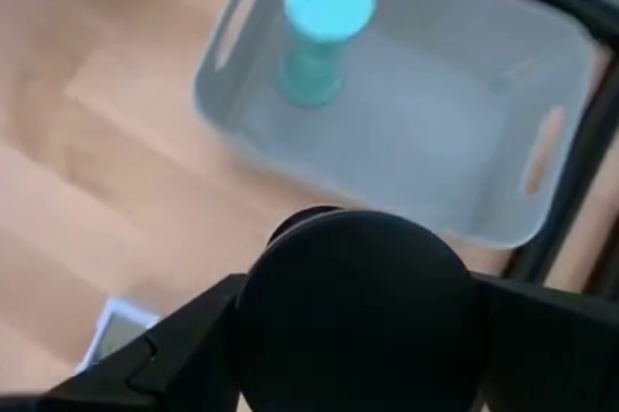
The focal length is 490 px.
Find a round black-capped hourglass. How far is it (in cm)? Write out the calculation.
Pixel: (357, 338)
Endpoints: (235, 331), (483, 343)
Size in pixels = sqrt((483 - 235)^2 + (343 - 331)^2) = 248 px
Real size ≈ 4.5 cm
Depth = focal length * real size / size in pixels = 490 * 4.5 / 248 = 8.9 cm
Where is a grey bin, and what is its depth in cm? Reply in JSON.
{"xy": [432, 127], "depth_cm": 33.7}
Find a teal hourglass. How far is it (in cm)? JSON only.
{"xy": [320, 29], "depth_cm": 23.3}
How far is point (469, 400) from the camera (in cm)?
8.7
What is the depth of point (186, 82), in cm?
32.5
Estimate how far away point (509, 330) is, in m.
0.081
